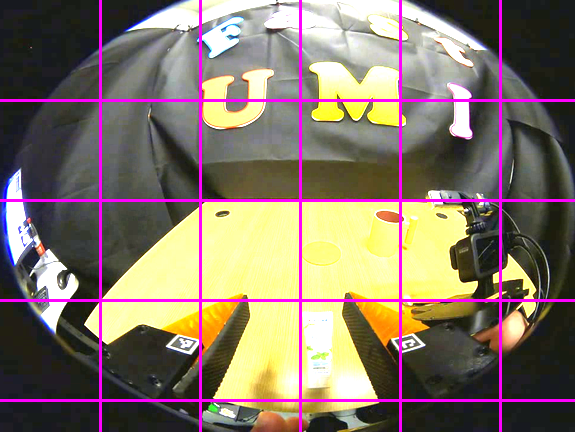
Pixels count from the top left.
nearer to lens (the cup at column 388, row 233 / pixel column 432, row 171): The cup at column 388, row 233
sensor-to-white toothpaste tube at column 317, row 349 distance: 0.204 meters
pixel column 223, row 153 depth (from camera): 0.668 meters
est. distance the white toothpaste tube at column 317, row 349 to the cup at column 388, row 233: 0.287 meters
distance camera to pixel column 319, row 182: 0.681 meters
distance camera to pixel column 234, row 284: 0.340 meters
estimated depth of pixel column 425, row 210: 0.588 meters
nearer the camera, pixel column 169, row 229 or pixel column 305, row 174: Pixel column 305, row 174
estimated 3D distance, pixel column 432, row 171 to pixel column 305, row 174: 0.516 meters
